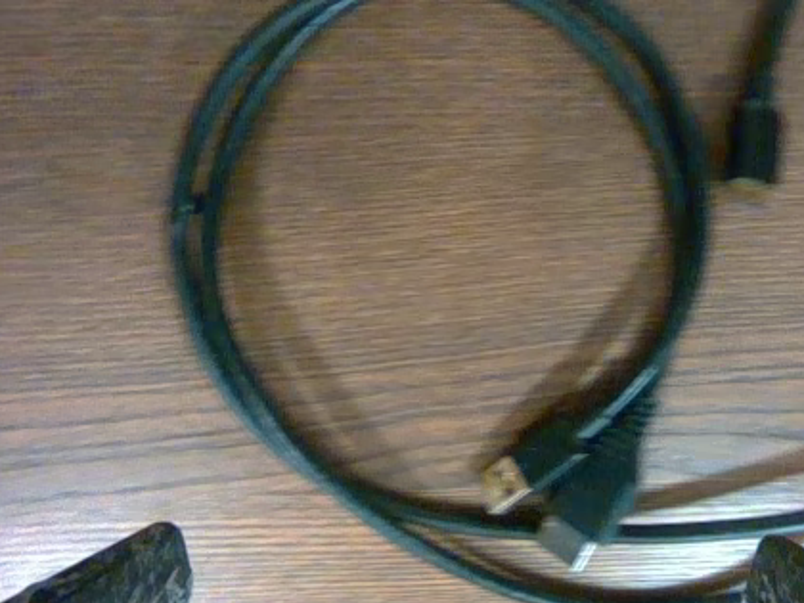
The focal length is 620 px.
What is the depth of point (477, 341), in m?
0.176
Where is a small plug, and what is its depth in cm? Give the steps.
Location: (546, 452)
Edges: (487, 504), (576, 428)
Size in the image = √((576 − 487)² + (504 − 428)²) = 117 px
Actual size ≈ 3.4 cm
Depth = focal length × actual size / size in the image = 620 × 3.4 / 117 = 18.0 cm
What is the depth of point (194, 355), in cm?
17.3
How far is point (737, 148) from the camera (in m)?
0.166
